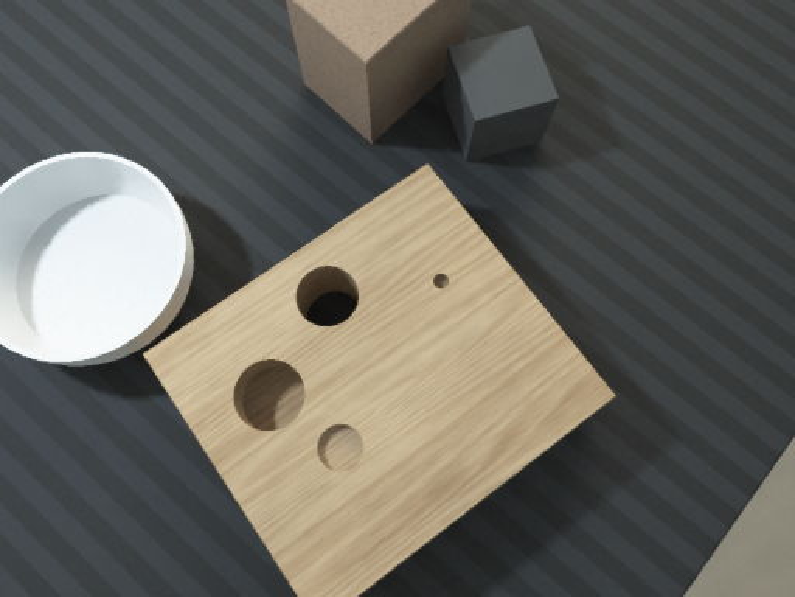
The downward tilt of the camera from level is 74°.
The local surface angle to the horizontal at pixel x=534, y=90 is 0°.
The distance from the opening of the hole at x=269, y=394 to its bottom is 0.8 inches.
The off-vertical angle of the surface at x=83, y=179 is 13°.
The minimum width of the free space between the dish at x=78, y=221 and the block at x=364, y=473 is 0.4 inches.
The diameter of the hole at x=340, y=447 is 0.8 inches.
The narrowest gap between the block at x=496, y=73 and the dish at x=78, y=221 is 6.0 inches.
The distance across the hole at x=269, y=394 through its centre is 1.3 inches.
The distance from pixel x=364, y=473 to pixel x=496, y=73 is 8.1 inches.
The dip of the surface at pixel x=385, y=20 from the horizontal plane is 0°.
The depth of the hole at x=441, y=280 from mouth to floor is 0.2 inches.
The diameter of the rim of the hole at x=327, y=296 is 1.2 inches.
